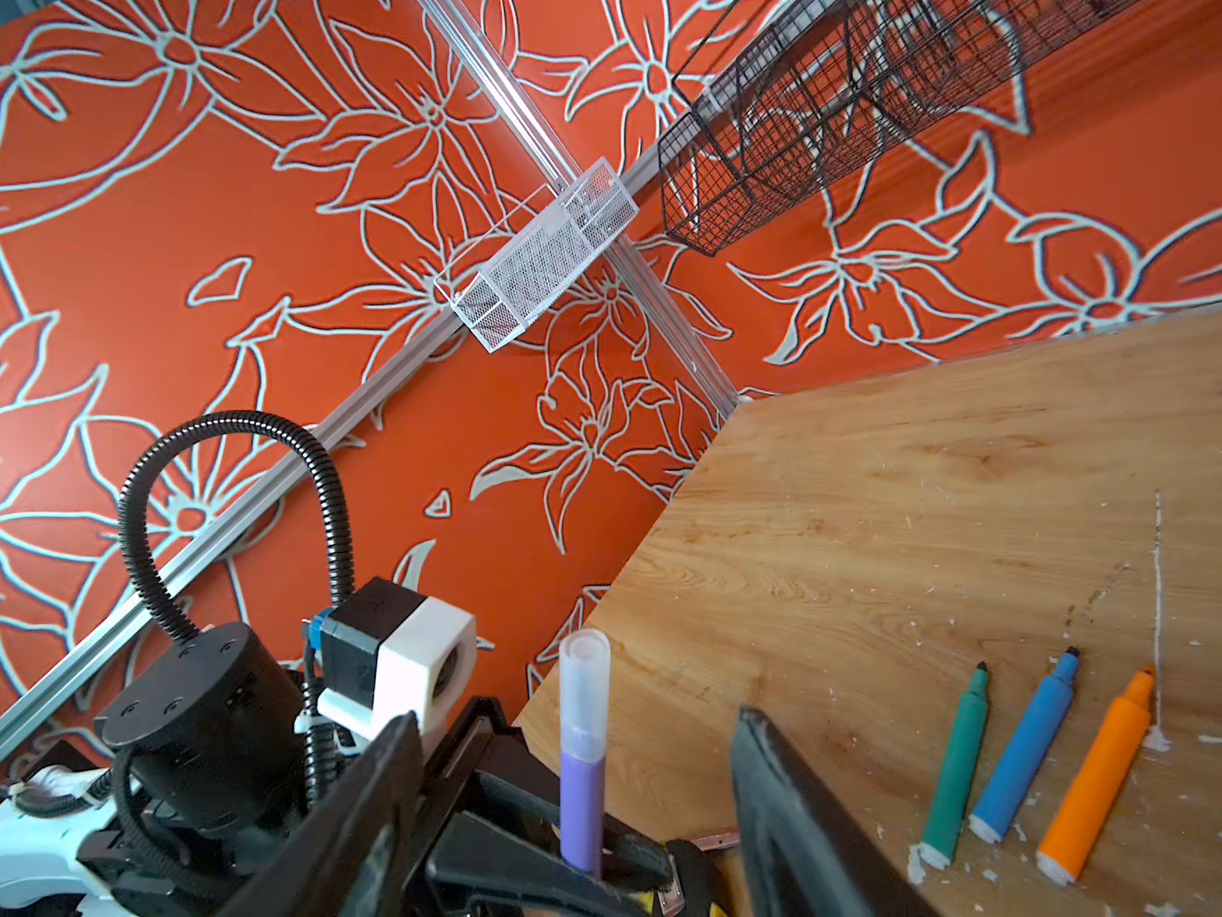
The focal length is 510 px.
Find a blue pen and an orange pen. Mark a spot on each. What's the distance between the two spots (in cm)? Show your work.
Blue pen: pixel (994, 813), depth ≈ 28.5 cm
Orange pen: pixel (1075, 829), depth ≈ 25.9 cm
Offset in the image plane ≈ 2.3 cm
Depth offset = 28.5 - 25.9 = 2.6 cm
Distance = √(offset in the image plane² + depth offset²) = √(2.3² + 2.6²) = 3.5 cm
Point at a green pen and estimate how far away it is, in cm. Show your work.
Location: (953, 788)
Opposite edges: (932, 866), (986, 665)
Size in pixels = √((986 - 932)² + (866 - 665)²) = 208 px
Actual size ≈ 12.1 cm
Distance = focal length · actual size / size in pixels = 510 · 12.1 / 208 = 29.7 cm
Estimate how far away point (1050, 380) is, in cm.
48.3
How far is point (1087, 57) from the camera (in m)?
0.402
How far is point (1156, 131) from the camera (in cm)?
40.4
